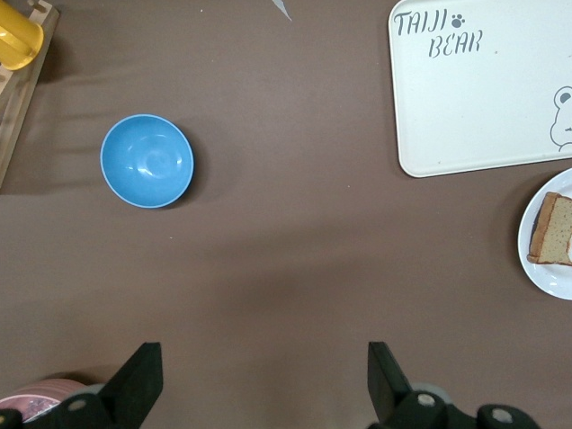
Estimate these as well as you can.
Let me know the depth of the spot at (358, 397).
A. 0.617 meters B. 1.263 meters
A. 0.617 meters

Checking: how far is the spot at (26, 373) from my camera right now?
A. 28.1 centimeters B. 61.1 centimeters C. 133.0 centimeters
B. 61.1 centimeters

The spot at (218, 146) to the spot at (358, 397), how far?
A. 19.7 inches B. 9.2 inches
A. 19.7 inches

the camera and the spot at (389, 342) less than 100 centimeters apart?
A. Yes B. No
A. Yes

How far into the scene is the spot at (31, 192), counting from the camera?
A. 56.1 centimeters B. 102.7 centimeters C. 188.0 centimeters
A. 56.1 centimeters

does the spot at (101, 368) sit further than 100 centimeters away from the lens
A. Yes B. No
B. No

